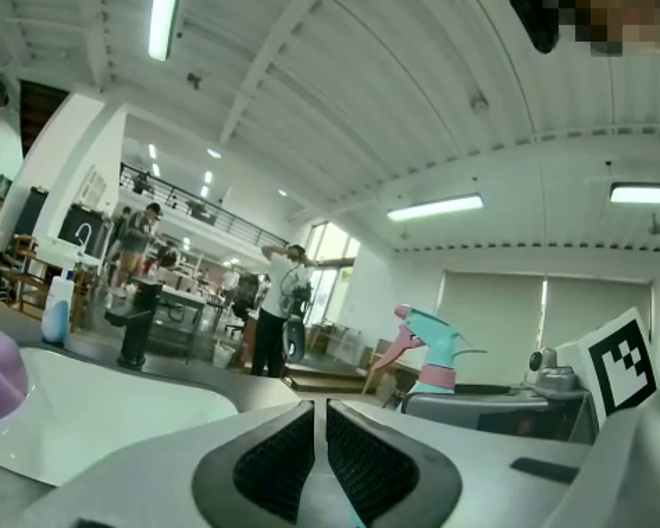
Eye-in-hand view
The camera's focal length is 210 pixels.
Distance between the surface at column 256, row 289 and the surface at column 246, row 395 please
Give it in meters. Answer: 3.33 meters.
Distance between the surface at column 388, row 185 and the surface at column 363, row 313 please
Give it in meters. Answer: 2.83 meters.
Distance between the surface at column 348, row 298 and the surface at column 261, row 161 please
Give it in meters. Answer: 3.46 meters.
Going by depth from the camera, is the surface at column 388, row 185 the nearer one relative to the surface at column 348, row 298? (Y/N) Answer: Y.
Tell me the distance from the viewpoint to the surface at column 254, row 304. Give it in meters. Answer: 3.42 meters.
